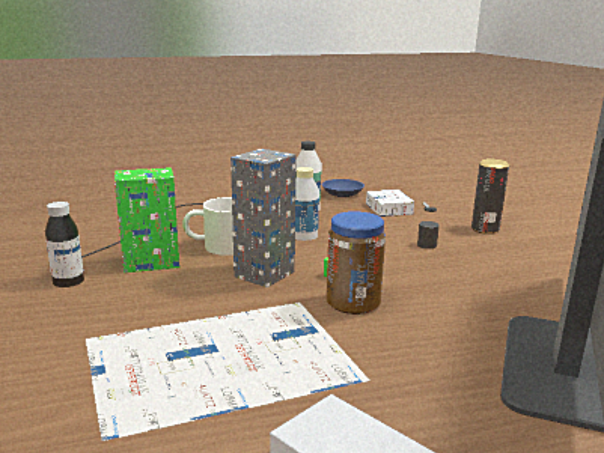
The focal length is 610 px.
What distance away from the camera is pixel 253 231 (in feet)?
2.953

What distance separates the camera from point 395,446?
0.549m

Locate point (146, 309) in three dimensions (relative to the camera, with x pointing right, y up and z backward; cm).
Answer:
(-21.9, -11.7, -84.4)

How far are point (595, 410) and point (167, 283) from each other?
1.964ft

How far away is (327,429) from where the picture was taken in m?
0.568

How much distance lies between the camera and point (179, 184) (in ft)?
4.754

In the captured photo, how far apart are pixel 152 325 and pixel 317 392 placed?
0.259 metres

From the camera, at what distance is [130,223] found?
0.934 m

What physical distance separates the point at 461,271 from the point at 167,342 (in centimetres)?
49.2

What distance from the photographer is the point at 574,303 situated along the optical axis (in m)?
0.664

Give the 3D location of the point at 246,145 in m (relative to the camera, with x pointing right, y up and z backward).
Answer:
(-0.173, 0.250, -1.871)

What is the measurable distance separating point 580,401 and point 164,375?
45.7 centimetres

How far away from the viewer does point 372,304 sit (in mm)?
840

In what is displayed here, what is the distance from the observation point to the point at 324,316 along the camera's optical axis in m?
0.834
